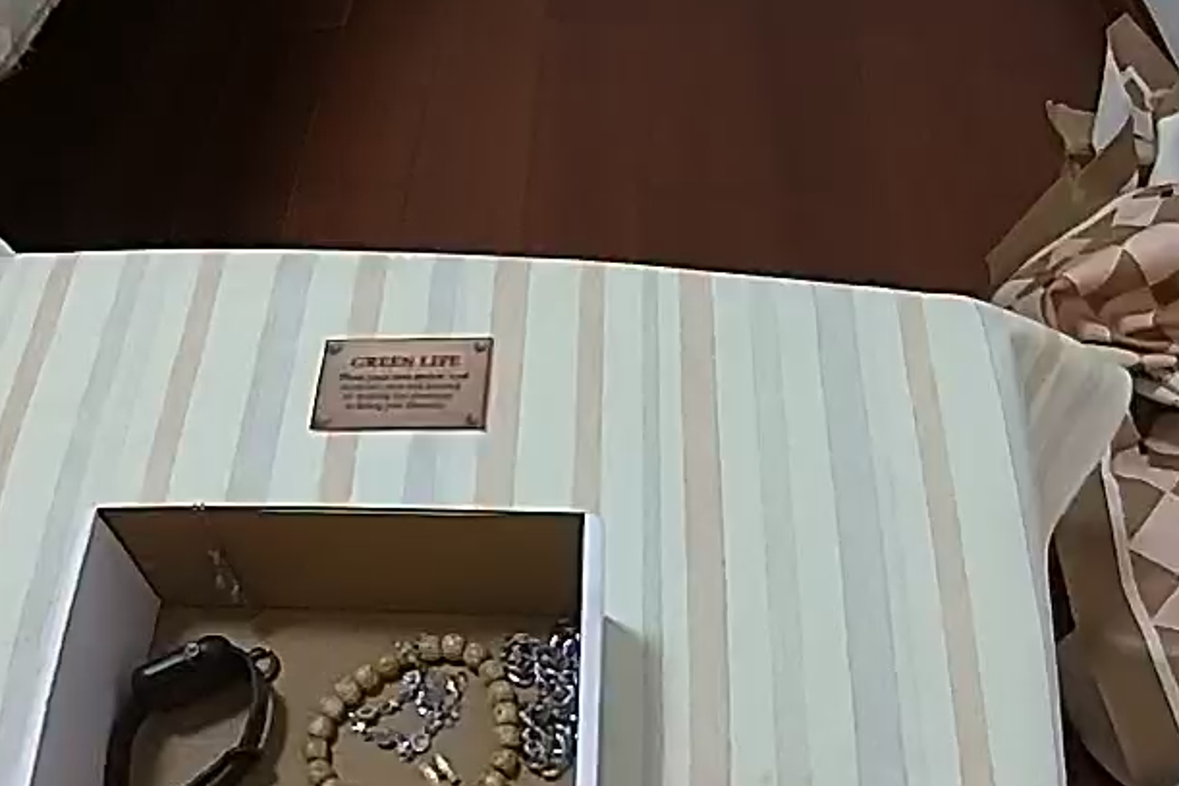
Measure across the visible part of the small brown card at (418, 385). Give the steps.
Actual size ≈ 7.4 cm
Edges: (319, 385), (489, 385)
Apparent size = 489 - 319 = 170 px
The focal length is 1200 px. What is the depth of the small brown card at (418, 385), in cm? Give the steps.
Depth = focal length × actual size / apparent size = 1200 × 7.4 / 170 = 52.2 cm
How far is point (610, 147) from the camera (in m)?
1.217
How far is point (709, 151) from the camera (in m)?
1.217
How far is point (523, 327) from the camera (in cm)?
51.2
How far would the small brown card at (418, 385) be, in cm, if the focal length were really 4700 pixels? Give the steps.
Depth = focal length × actual size / apparent size = 4700 × 7.4 / 170 = 204.6 cm
